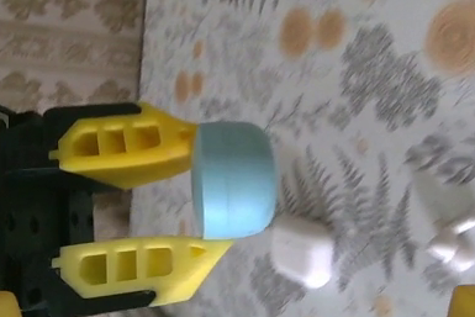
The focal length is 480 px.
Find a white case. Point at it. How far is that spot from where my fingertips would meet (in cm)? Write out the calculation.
Where the fingertips would meet: pixel (235, 311), depth ≈ 9.3 cm
White case: pixel (300, 252), depth ≈ 33.6 cm
Forward = object depth - fingertip depth = 33.6 - 9.3 = 24.3 cm
Right of the fingertips ≈ 4.8 cm
Down from the fingertips ≈ 5.1 cm
Total distance = √(forward² + right² + down²) = √(24.3² + 4.8² + 5.1²) = 25.3 cm
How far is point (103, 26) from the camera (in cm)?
74.6
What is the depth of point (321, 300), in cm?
34.6
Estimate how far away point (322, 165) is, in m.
0.35
